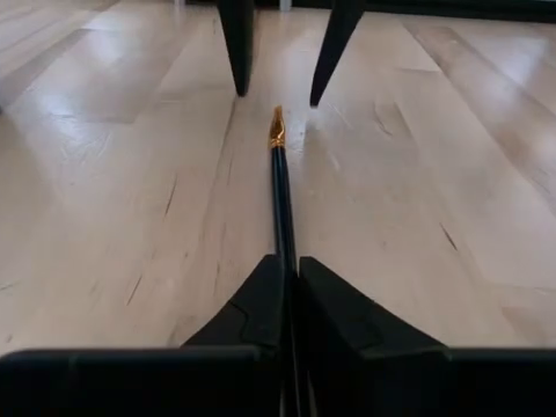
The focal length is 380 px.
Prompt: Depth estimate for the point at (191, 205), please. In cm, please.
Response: 15.7

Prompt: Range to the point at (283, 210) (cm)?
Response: 15.9

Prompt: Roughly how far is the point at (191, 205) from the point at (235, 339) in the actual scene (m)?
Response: 0.103

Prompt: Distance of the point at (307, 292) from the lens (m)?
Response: 0.085

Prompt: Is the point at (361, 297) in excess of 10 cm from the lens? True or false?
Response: False

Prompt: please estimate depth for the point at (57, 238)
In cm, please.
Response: 13.5

